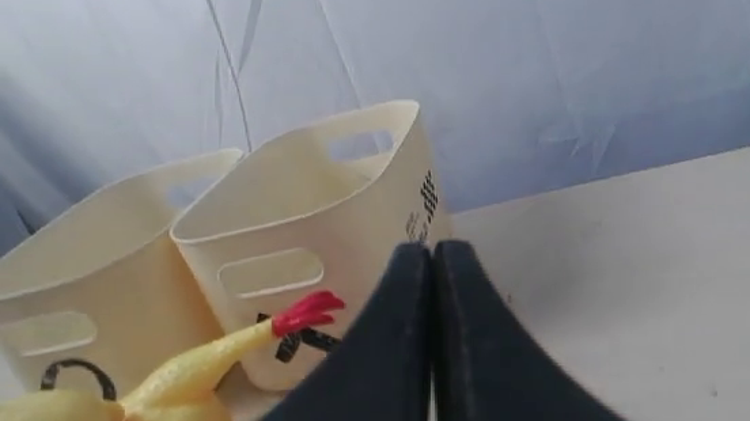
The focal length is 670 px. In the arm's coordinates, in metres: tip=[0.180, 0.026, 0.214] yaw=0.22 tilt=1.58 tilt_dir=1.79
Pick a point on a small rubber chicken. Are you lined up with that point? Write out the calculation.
Small rubber chicken: pixel (173, 418)
Where the gripper would land if lowered straight down: below the image
Gap right in the image ≈ -0.226 m
Gap up in the image ≈ 0.231 m
Image right, in the arm's axes = (cos(yaw), sin(yaw)) = (cos(0.22), sin(0.22)) = (0.976, 0.218)
Image up, in the arm's axes = (-sin(yaw), cos(yaw)) = (-0.218, 0.976)
Move = gap right × image right + gap up × image up = -0.226 × (0.976, 0.218) + 0.231 × (-0.218, 0.976) = (-0.271, 0.176) m
Goal = tip + move = (0.180, 0.026) + (-0.271, 0.176) = (-0.091, 0.202) m
Distance to move = √((-0.271)² + 0.176²) = 0.323 m
Lined up (within 0.02 m)? 0.323 ≥ 0.02, so no
